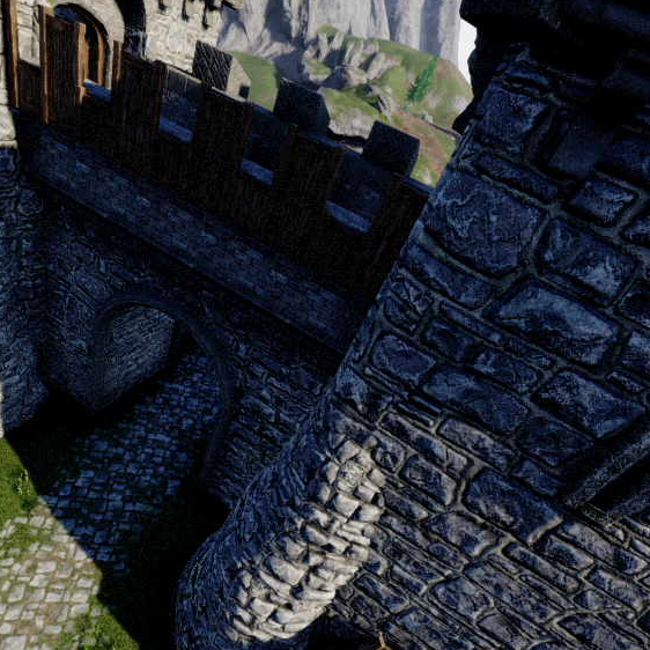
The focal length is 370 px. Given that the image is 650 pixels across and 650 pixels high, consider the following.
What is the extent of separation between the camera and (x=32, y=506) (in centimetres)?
1096

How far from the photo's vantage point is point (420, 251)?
4055 mm

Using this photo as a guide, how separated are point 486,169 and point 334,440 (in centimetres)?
394

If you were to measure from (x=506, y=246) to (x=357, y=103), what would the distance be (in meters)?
55.5

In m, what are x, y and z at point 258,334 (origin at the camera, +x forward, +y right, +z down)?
(9.37, -1.70, 0.24)

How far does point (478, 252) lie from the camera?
378 centimetres

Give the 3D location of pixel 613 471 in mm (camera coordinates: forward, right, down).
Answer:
(4071, 3089, 1563)

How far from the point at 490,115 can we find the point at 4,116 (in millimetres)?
10951

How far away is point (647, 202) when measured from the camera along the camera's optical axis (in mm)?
3154

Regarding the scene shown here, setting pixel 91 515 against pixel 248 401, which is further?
pixel 91 515

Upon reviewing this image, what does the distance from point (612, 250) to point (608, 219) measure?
0.29 meters

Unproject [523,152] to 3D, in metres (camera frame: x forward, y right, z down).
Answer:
(3.31, 1.76, -1.54)

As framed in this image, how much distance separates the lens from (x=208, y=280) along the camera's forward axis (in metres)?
8.83

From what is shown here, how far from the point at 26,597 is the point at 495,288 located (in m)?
13.2

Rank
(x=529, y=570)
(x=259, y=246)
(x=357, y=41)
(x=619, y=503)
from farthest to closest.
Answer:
(x=357, y=41)
(x=259, y=246)
(x=529, y=570)
(x=619, y=503)

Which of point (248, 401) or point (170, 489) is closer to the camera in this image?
point (248, 401)

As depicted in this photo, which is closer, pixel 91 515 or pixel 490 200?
pixel 490 200

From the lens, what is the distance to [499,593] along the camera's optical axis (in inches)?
218

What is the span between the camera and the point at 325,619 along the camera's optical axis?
7.55 metres

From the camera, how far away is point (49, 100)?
8.03m

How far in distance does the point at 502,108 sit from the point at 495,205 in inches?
32.6

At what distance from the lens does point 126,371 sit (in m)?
14.4

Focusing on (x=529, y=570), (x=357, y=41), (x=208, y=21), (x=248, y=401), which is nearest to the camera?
(x=529, y=570)
